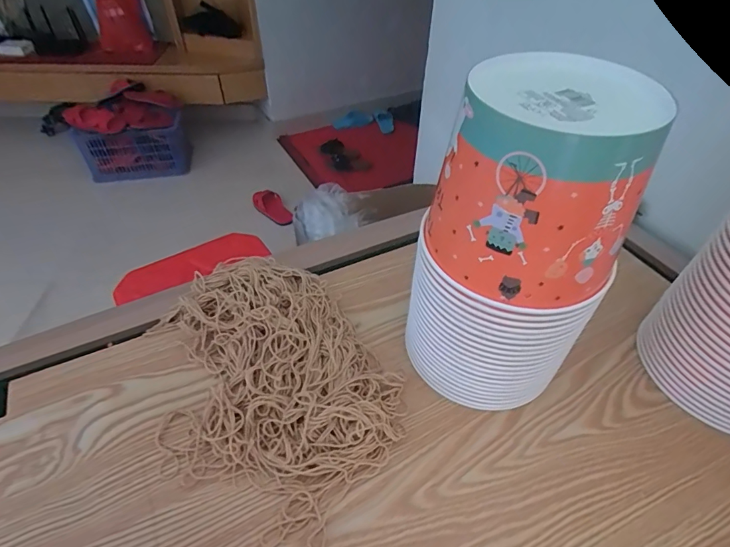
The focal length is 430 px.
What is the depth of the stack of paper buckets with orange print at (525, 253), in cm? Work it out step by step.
Edge pixels: (587, 55), (457, 403)
Actual span ≈ 31.6 cm
Span in the image = √((587 - 457)² + (403 - 55)²) = 371 px
Depth = focal length · actual span / span in the image = 430 · 31.6 / 371 = 36.6 cm
